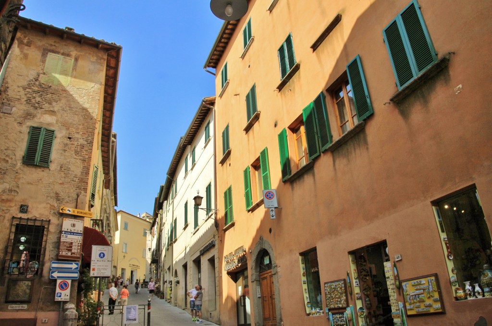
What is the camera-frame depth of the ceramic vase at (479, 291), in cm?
573.0
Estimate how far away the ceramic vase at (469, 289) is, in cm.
587.9
